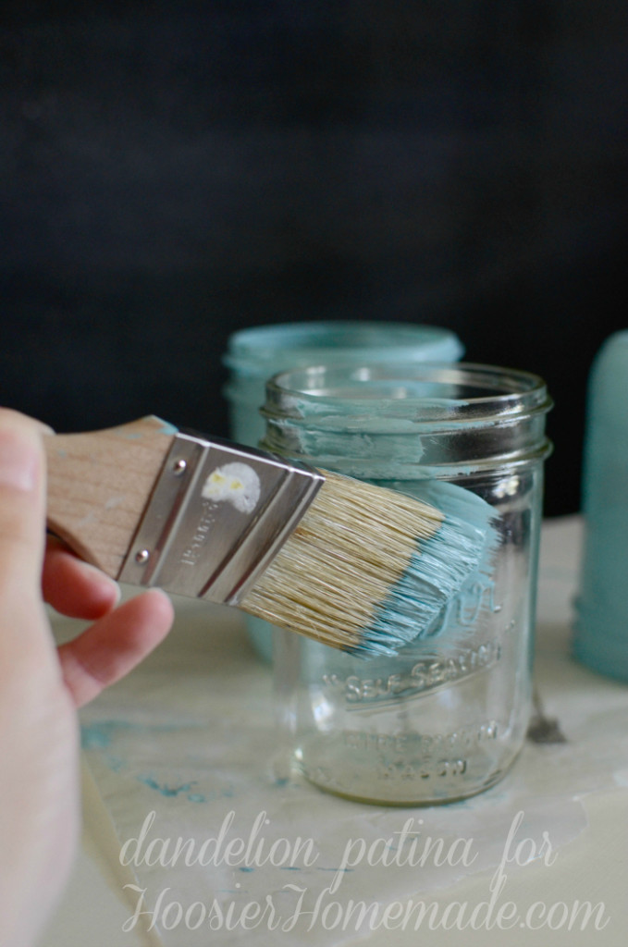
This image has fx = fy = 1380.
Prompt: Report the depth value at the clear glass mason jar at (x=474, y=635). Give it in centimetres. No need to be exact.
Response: 39 cm

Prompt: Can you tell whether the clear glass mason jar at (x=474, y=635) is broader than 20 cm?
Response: no

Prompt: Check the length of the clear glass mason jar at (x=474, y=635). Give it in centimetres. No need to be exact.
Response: 13 cm

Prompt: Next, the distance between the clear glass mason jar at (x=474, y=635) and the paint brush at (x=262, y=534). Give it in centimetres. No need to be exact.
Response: 8 cm

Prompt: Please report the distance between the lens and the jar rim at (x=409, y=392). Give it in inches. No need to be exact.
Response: 18 in

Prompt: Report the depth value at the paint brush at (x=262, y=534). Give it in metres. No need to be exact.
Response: 0.35 m

